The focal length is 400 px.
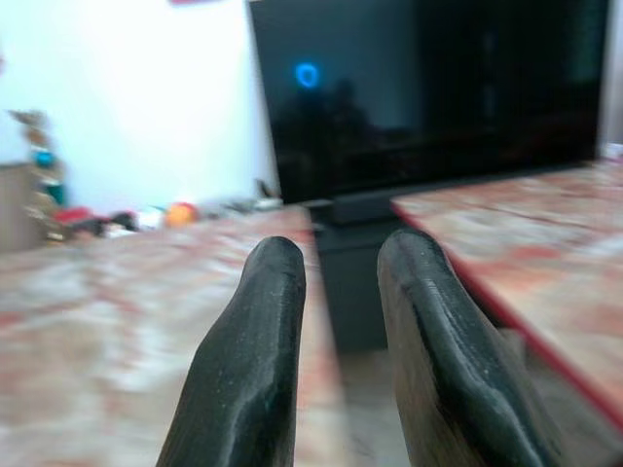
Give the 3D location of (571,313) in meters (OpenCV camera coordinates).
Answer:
(0.226, 0.070, 0.347)

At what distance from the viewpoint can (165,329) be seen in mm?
416

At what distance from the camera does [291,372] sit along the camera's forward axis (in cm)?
6.2

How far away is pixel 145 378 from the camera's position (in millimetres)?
339

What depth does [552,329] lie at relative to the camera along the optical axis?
13.06 inches

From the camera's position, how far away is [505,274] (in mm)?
432

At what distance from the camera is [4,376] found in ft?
1.243

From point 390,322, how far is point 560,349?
286 mm

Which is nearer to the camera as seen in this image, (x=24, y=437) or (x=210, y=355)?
(x=210, y=355)

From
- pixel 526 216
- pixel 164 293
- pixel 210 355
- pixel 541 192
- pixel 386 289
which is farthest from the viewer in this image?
pixel 541 192

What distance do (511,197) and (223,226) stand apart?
585mm

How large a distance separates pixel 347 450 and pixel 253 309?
20.8 centimetres

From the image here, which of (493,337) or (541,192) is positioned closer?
(493,337)

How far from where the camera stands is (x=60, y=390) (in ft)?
1.123

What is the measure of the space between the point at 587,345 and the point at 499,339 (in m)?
0.310

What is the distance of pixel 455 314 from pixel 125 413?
1.034 ft

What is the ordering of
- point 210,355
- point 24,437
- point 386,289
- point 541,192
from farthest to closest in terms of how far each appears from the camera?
point 541,192 > point 24,437 > point 386,289 > point 210,355

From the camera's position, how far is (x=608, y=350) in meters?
0.297

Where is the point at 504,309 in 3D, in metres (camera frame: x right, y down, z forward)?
(0.182, 0.073, 0.378)

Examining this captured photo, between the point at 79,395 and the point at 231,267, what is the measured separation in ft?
0.838

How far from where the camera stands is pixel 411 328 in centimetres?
7.0

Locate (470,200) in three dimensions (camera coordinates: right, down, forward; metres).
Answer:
(0.308, -0.067, 0.783)

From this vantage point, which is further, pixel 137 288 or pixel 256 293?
pixel 137 288
